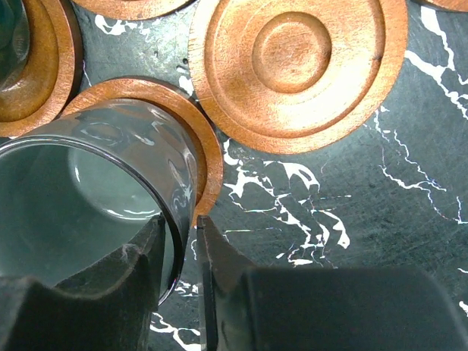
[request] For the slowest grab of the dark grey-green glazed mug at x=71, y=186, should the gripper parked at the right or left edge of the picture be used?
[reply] right
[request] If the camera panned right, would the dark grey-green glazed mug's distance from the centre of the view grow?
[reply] yes
